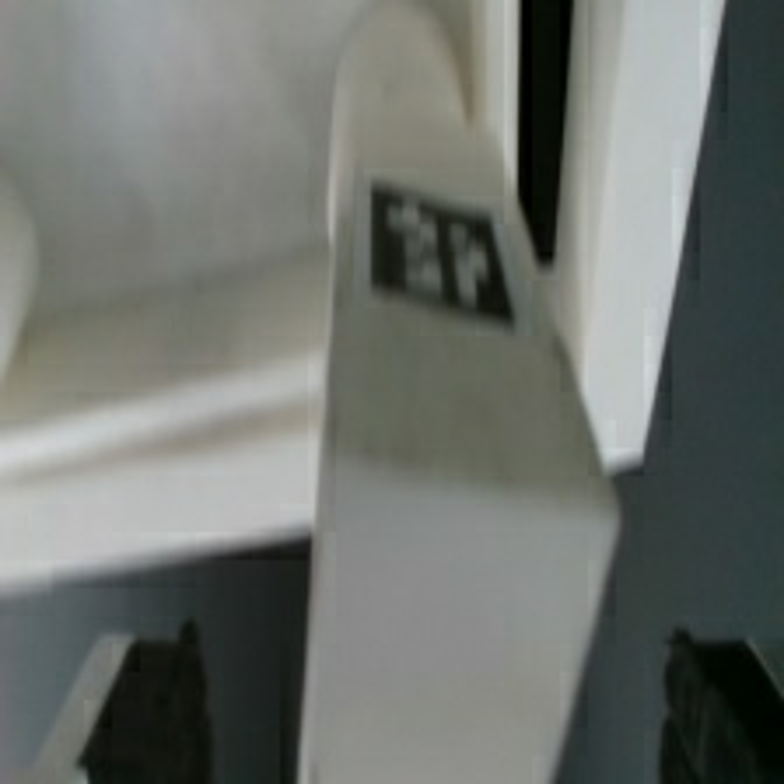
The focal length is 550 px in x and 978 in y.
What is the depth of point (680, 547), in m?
0.223
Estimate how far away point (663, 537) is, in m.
0.220
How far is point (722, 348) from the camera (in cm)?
18.6
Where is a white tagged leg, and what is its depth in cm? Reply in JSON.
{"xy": [449, 421], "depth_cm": 6.1}
